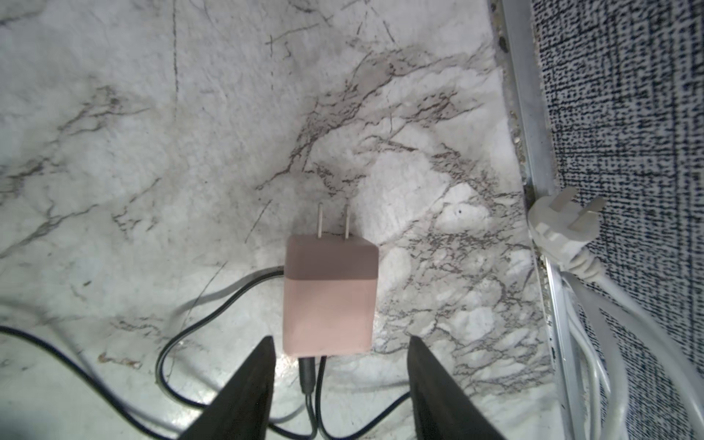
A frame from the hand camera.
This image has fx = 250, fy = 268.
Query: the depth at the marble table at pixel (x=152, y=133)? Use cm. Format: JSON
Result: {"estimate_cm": 10.6}
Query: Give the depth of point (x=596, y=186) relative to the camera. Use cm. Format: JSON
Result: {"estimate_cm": 18.8}
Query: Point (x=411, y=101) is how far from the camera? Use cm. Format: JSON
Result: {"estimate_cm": 12.7}
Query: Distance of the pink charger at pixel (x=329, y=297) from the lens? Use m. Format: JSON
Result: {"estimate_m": 0.104}
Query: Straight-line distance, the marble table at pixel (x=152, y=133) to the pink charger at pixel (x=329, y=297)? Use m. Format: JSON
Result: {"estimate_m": 0.100}
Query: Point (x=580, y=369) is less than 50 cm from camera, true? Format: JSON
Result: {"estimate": true}
